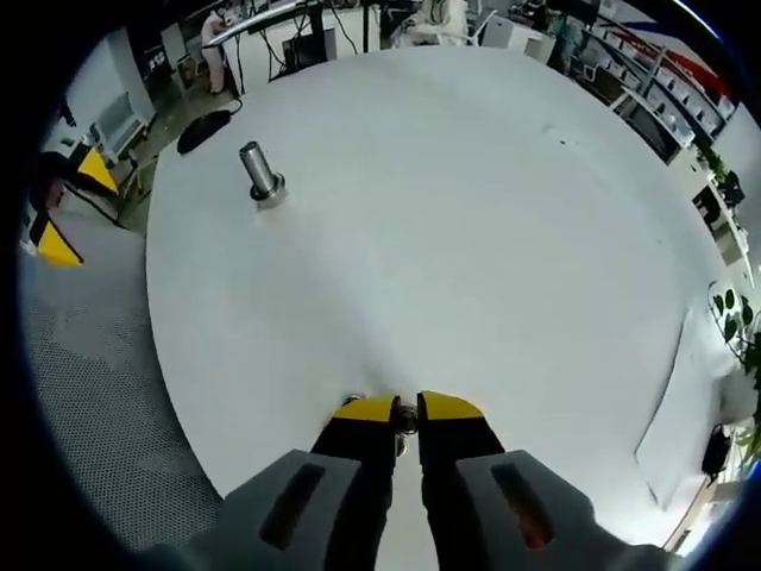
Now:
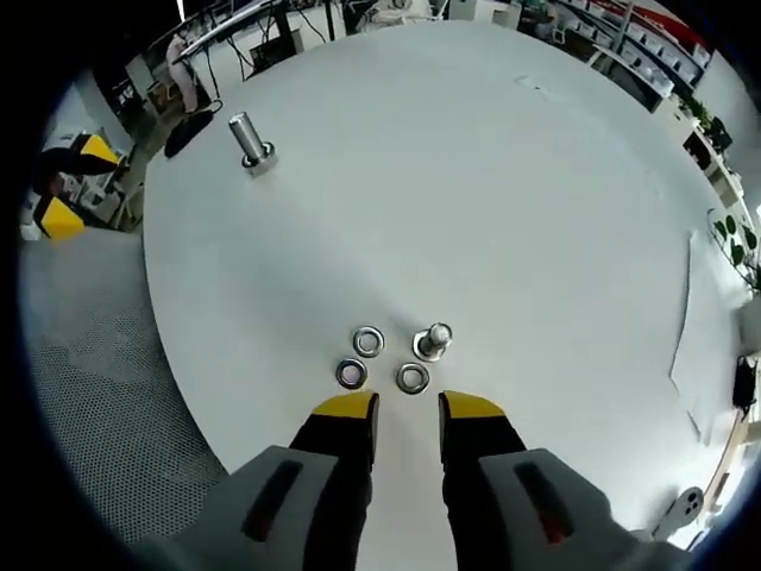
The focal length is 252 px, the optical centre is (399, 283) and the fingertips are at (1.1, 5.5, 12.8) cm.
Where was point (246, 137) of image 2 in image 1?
[256, 169]
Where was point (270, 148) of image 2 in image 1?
[281, 179]
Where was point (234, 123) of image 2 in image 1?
[245, 151]
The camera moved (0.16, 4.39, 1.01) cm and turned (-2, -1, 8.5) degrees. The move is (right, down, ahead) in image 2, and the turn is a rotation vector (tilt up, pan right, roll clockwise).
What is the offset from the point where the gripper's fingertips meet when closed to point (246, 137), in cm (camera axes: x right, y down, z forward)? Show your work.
Match in image 1: (256, 169)
Lens distortion: too large to triangulate
Depth ≈ 16.6 cm
Right of the camera ≈ -13.6 cm
Down from the camera ≈ -13.0 cm
From the fingertips = (right, down, depth) − fingertips = (-13.6, -13.0, 16.6) − (1.1, 5.5, 12.8) = (-14.7, -18.5, 3.8) cm
Between the fingers? no
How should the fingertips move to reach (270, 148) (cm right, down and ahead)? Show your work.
Match in image 1: (281, 179)
Lens distortion: too large to triangulate
Depth ≈ 19.6 cm
Right of the camera ≈ -12.6 cm
Down from the camera ≈ -13.2 cm
From the fingertips = (right, down, depth) − fingertips = (-12.6, -13.2, 19.6) − (1.1, 5.5, 12.8) = (-13.7, -18.7, 6.8) cm
Between the fingers? no
